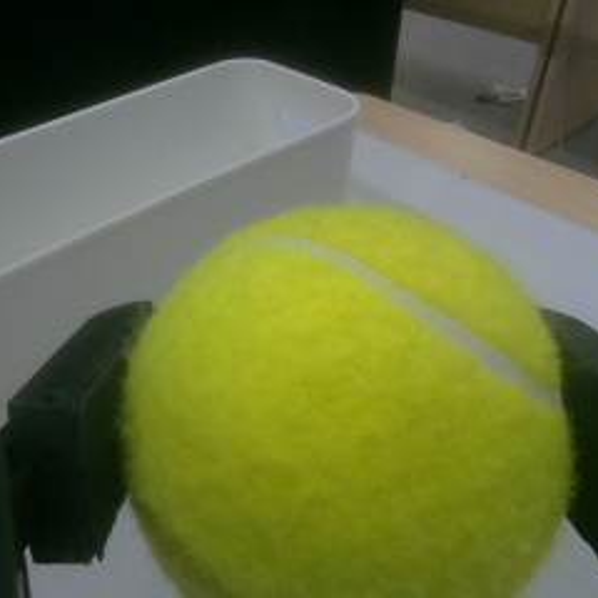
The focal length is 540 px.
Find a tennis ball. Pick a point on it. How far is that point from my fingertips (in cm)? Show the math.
Where the fingertips would meet: pixel (323, 330), depth ≈ 11.2 cm
Tennis ball: pixel (350, 452), depth ≈ 6.0 cm
Forward = object depth − fingertip depth = 6.0 − 11.2 = -5.2 cm
Right of the fingertips ≈ -0.1 cm
Down from the fingertips ≈ 1.0 cm
Straight-line distance = √(forward² + right² + down²) = √((-5.2)² + (-0.1)² + 1.0²) = 5.3 cm
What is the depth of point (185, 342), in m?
0.069
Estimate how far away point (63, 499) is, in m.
0.066
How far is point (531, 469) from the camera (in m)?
0.067
